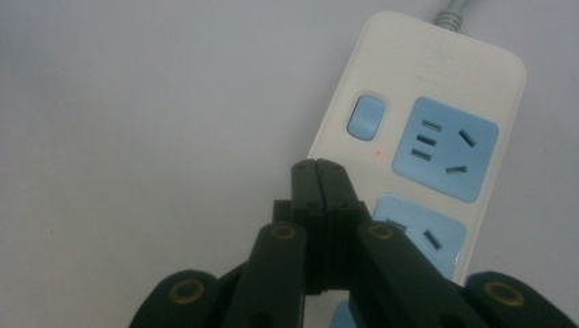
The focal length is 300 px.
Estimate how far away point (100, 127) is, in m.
0.155
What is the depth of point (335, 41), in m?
0.159
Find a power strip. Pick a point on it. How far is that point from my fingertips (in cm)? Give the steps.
Where the fingertips would meet: pixel (312, 181), depth ≈ 11.2 cm
Power strip: pixel (415, 130), depth ≈ 11.9 cm
Forward = object depth − fingertip depth = 11.9 − 11.2 = 0.7 cm
Right of the fingertips ≈ 4.2 cm
Down from the fingertips ≈ -2.0 cm
Distance = √(forward² + right² + down²) = √(0.7² + 4.2² + (-2.0)²) = 4.7 cm
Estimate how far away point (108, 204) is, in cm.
14.8
